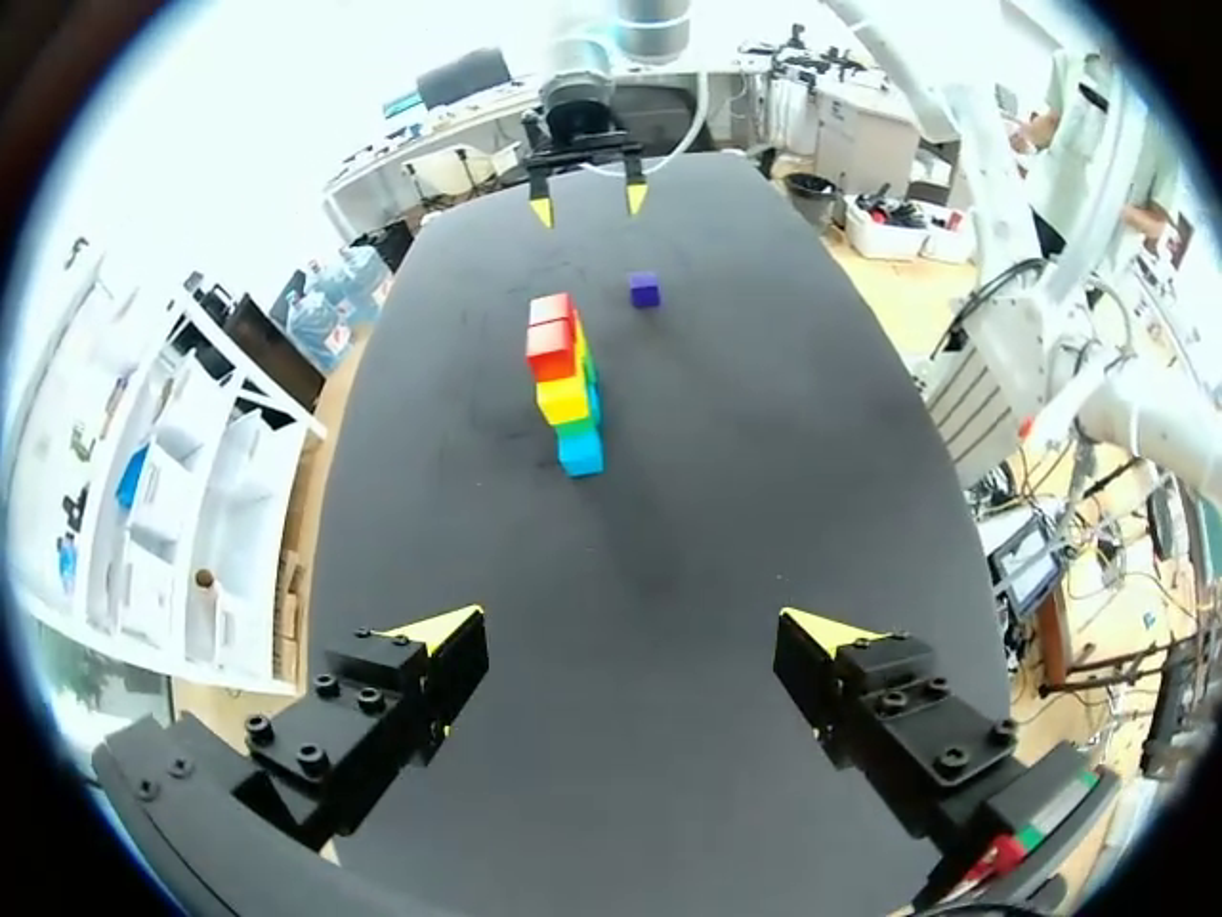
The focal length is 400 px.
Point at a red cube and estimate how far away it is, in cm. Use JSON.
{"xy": [548, 342], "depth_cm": 26.3}
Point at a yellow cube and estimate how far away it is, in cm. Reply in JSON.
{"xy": [562, 400], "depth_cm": 27.7}
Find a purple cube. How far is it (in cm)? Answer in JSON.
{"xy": [642, 285], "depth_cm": 40.5}
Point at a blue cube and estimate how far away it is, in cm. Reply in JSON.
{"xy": [579, 449], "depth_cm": 32.4}
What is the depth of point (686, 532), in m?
0.31
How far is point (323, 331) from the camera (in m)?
1.58
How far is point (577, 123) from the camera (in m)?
0.31
